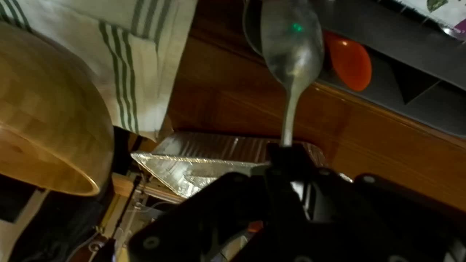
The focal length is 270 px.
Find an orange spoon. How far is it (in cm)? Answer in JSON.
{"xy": [351, 63], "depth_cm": 24.0}
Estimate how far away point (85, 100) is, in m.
0.28
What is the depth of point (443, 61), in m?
0.26
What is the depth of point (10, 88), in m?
0.21
